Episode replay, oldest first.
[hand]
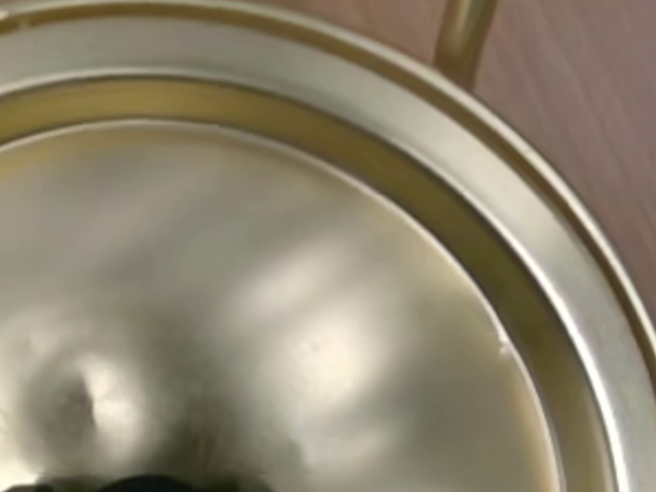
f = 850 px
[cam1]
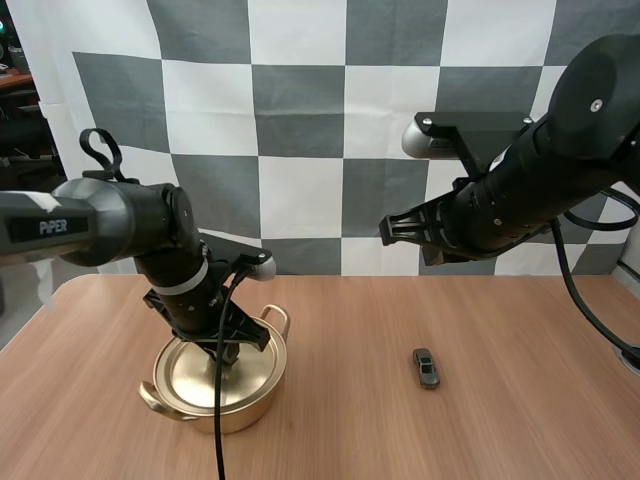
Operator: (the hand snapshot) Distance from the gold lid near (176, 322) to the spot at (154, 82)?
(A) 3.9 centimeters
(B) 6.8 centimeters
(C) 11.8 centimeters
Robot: A
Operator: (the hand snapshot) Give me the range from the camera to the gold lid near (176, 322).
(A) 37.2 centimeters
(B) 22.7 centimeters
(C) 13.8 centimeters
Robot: C
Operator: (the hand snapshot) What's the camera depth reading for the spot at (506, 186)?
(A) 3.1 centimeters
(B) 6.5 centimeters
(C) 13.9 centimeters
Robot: C
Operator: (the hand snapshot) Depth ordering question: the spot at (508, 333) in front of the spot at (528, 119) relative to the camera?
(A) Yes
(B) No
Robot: A
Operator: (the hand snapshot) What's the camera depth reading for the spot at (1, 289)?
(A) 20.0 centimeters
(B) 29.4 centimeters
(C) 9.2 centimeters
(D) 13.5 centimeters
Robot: D
